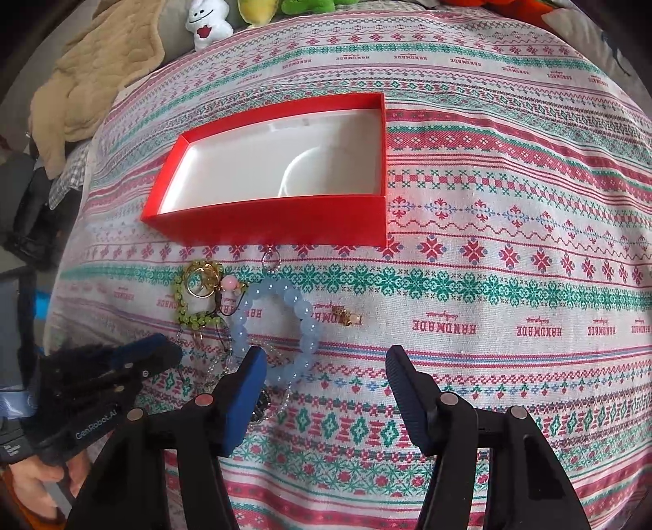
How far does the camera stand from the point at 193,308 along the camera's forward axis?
0.602 feet

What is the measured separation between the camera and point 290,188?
5.80 inches

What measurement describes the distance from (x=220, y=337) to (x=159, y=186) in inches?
5.30

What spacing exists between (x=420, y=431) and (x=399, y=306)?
0.085 metres

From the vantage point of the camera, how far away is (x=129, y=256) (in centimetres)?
20.9

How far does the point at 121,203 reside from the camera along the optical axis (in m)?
0.236

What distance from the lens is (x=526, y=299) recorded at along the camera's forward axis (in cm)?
12.7

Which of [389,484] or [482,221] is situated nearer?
[389,484]

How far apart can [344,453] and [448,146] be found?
23.2 centimetres

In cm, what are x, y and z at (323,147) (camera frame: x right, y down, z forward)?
(-0.2, -9.3, 14.9)

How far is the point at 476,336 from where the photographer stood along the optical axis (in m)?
0.131

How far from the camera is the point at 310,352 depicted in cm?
15.2

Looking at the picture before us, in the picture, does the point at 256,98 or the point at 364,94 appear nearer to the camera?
the point at 364,94

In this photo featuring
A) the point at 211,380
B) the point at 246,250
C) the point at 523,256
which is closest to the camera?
the point at 523,256

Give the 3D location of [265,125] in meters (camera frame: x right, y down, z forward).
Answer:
(-0.048, -0.125, 0.162)

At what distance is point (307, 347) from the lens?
0.153m

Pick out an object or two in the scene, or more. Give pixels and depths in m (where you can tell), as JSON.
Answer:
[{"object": "patterned tablecloth", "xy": [509, 285], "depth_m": 0.132}, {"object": "small gold earring", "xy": [346, 317], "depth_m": 0.153}, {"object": "red box", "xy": [285, 220], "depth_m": 0.141}, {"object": "beige blanket", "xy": [94, 77]}, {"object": "light blue bead bracelet", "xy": [277, 321]}]

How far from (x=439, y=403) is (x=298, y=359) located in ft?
0.313
